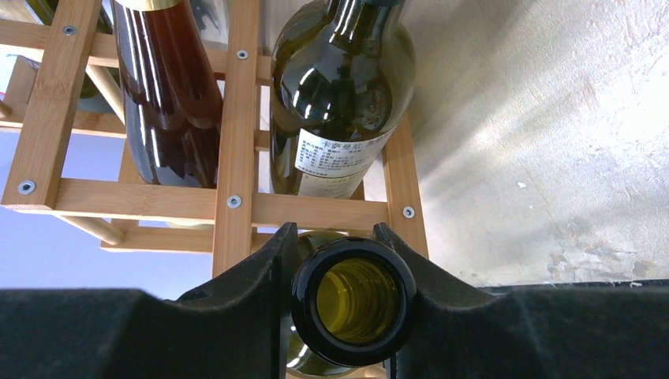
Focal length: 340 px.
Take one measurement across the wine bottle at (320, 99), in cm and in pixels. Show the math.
Physical span: about 7.0 cm
Endpoints: (270, 99), (409, 99)
Span in pixels = 409 - 270 = 139 px
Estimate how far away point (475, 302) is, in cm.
6.8
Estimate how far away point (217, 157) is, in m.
0.23
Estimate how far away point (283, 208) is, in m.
0.20
